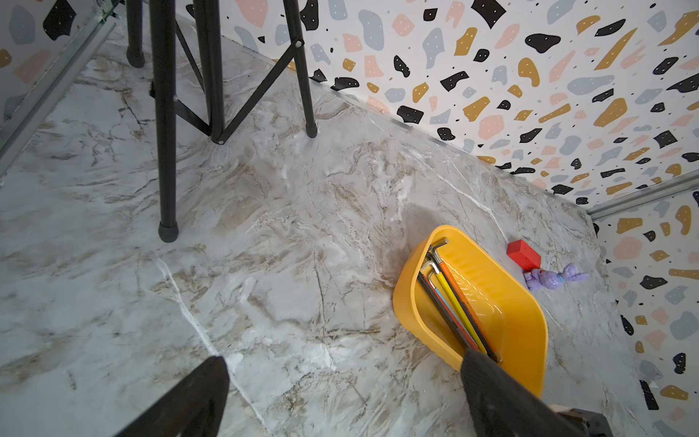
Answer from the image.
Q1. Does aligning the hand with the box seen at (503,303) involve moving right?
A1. Yes.

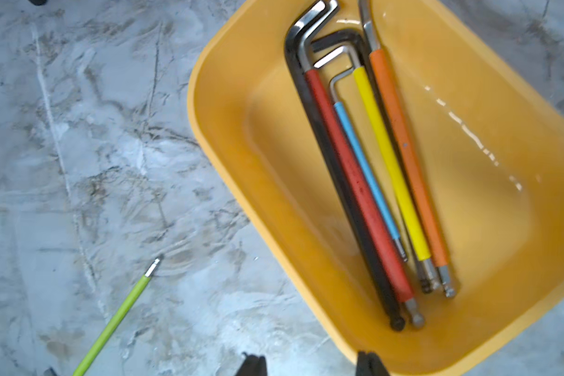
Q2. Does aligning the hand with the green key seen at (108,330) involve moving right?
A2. No.

